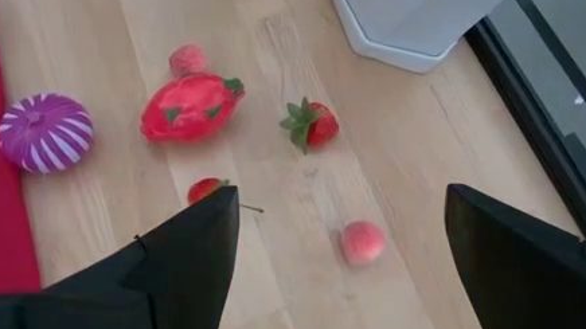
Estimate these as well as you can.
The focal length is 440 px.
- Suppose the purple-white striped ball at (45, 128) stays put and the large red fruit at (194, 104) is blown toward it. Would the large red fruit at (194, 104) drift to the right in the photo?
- No
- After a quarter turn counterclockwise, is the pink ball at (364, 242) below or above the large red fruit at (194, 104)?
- Above
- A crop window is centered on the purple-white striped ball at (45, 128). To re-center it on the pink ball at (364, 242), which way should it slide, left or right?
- Right
